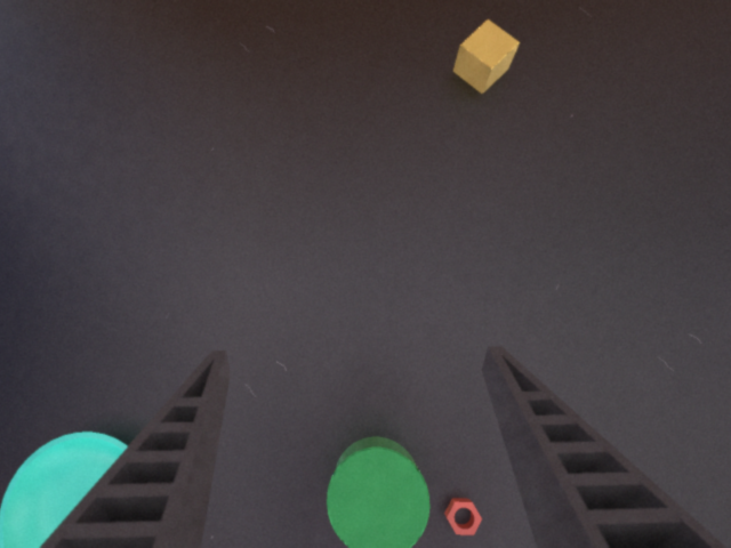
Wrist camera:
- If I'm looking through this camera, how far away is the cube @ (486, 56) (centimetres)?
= 29.4
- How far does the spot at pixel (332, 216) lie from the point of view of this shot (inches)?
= 11.7
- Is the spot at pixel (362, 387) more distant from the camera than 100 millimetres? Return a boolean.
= True
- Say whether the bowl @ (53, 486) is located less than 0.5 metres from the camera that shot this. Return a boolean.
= True
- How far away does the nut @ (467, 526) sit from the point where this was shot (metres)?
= 0.250
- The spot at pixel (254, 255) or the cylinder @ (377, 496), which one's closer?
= cylinder @ (377, 496)
